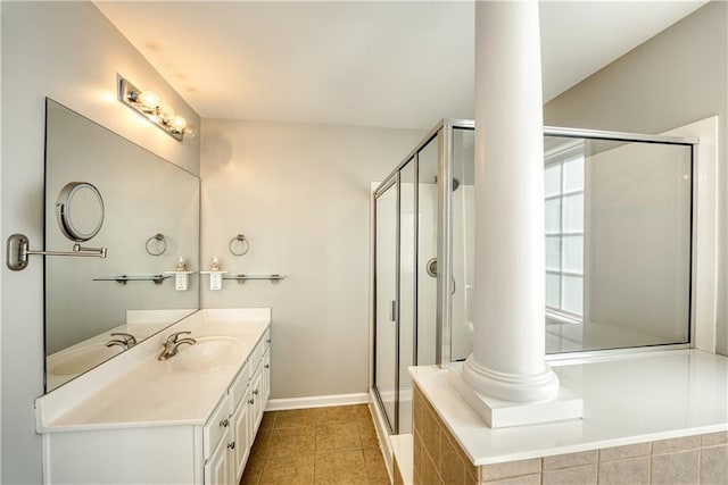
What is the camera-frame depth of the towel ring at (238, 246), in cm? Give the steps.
Opposite edges: (238, 233), (238, 256)
Real size parallel to the image plane ≈ 19.6 cm
Size in pixels = 256 − 233 = 23 px
Focal length ≈ 280 px
Distance = focal length × real size ÷ size in pixels = 280 × 19.6 ÷ 23 = 238.6 cm
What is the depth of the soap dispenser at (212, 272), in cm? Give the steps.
Opposite edges: (214, 256), (218, 290)
Real size parallel to the image plane ≈ 28.9 cm
Size in pixels = √((218 − 214)² + (290 − 256)²) = 34 px
Distance = focal length × real size ÷ size in pixels = 280 × 28.9 ÷ 34 = 238.0 cm
